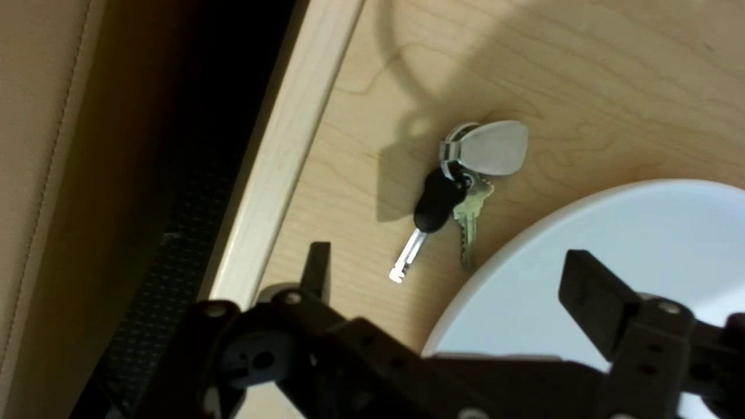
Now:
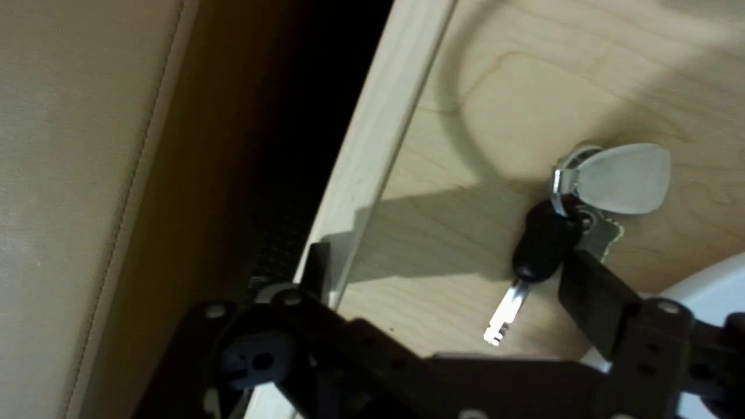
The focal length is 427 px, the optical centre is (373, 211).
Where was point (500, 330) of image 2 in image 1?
[403, 270]
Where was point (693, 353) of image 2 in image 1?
on the gripper
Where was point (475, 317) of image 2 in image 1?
[383, 260]
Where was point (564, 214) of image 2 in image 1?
[451, 177]
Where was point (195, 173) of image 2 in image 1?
[111, 136]
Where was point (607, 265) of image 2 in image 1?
[482, 214]
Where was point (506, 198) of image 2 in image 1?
[407, 164]
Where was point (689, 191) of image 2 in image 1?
[541, 156]
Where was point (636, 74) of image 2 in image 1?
[505, 65]
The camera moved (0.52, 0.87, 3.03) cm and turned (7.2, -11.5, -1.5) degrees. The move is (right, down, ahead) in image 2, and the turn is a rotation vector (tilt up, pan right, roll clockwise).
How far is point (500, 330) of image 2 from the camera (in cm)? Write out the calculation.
In image 1: (403, 270)
Lens distortion: small
With the camera's turn undone = (403, 270) rotated by (-7.2, 11.5, 1.5) degrees = (491, 331)
Parallax in x = 491 - 500 = -9 px, too small to triangulate
Depth by eye ~ 16.9 cm
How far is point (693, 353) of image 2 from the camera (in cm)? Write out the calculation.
In image 1: it moves with the camera, so can't triangulate
Depth by eye ~ 11.3 cm
